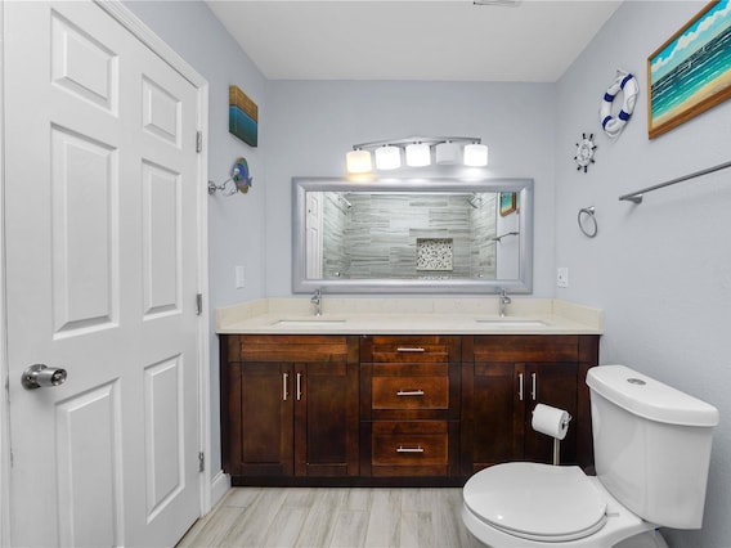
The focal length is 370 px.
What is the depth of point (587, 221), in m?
1.99
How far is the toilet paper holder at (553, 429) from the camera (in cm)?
149.3
